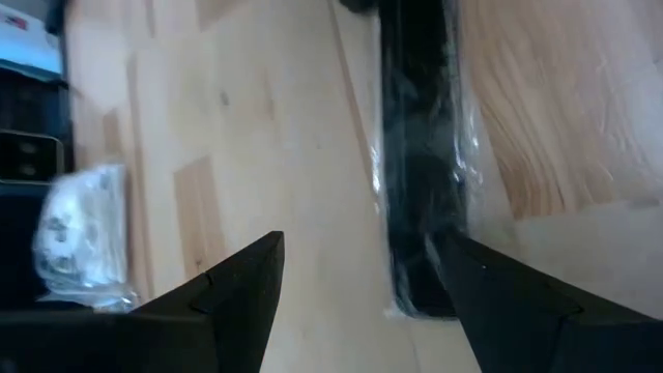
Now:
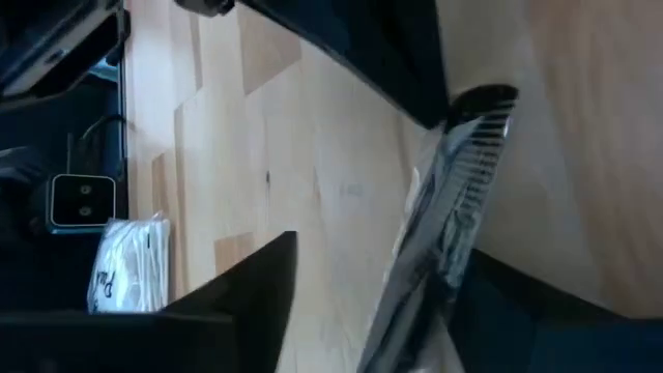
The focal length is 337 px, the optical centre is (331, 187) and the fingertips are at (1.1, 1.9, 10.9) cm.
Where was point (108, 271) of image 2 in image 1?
[59, 216]
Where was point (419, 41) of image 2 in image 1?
out of view
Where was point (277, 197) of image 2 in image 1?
[233, 116]
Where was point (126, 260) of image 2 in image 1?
[80, 202]
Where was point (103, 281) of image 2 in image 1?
[53, 227]
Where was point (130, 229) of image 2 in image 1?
[81, 175]
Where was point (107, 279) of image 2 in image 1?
[59, 223]
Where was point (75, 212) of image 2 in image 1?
[15, 170]
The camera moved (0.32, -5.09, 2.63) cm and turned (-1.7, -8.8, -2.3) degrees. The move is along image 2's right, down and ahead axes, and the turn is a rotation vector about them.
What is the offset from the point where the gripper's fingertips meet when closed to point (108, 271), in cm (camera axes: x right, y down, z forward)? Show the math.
Same point in image 1: (59, 216)
Lens distortion: small
Without the rotation = (59, 216) rotated by (1.7, 8.8, 2.3) degrees = (135, 195)
Shift in y = 195 - 271 = -76 px
Pixels from centre = 195 - 187 = 8 px
Depth = (focal length * move down - pixels from centre * move ahead) / shift = (337 * (-5.09) - 8 * 2.63) / (-76) = (-1715.33 - 21.04) / (-76) = -1736.37 / (-76) = 22.8 cm
Right of the camera: about -15.2 cm
Down from the camera: about 5.8 cm
From the fingertips = (right, down, depth) - fingertips = (-15.2, 5.8, 22.8) - (1.1, 1.9, 10.9) = (-16.3, 3.9, 11.9) cm
Between the fingers? no
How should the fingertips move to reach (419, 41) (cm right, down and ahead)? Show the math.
Same point in image 1: out of view, so can't triangulate
Depth by eye: about 9.5 cm
Right of the camera = (x - centre x) * depth / focal length = (419 - 331) * 9.5 / 337 = 2.5 cm
Down from the camera = (y - centre y) * depth / focal length = (41 - 187) * 9.5 / 337 = -4.1 cm
From the fingertips = (right, down, depth) - fingertips = (2.5, -4.1, 9.5) - (1.1, 1.9, 10.9) = (1.4, -6.0, -1.4) cm
Between the fingers? no
